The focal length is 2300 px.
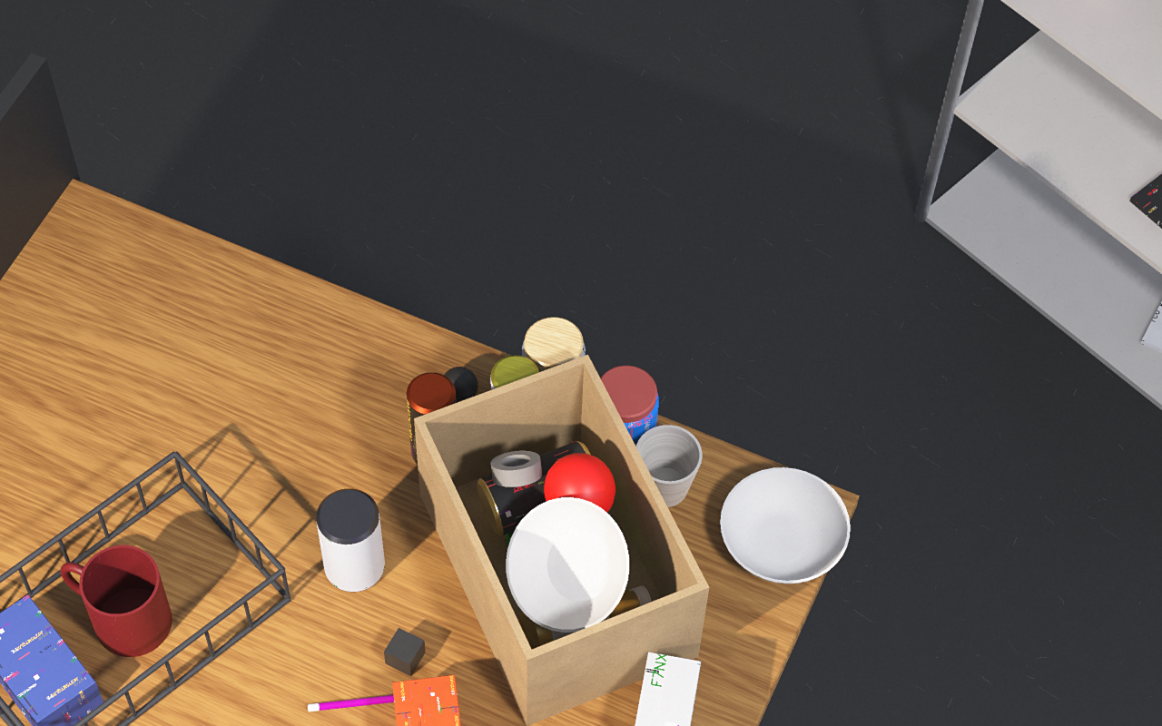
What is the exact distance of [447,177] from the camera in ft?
11.829

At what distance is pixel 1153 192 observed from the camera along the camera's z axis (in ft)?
10.679

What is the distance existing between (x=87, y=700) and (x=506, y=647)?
439 mm

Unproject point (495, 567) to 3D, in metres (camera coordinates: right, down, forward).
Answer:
(-0.094, 0.224, 2.508)

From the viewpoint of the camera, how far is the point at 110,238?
2726mm

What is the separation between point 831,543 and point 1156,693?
0.877 m

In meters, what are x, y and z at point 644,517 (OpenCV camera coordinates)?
(0.067, 0.164, 2.437)

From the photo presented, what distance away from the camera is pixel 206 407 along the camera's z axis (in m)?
2.608

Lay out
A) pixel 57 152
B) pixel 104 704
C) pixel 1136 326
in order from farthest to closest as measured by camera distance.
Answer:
pixel 1136 326 > pixel 57 152 > pixel 104 704

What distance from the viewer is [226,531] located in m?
2.519

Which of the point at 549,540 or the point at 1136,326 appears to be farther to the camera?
the point at 1136,326

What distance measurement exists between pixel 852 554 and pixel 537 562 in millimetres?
977

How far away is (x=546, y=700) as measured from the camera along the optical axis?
237.8 centimetres

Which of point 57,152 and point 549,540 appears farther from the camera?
point 57,152

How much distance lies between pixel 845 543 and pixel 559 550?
0.323 m

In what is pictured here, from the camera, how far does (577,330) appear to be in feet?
8.270

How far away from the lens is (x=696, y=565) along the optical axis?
2329mm

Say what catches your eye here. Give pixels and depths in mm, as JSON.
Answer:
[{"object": "cup", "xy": [671, 460], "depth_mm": 2565}, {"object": "bowl", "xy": [784, 525], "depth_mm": 2541}]
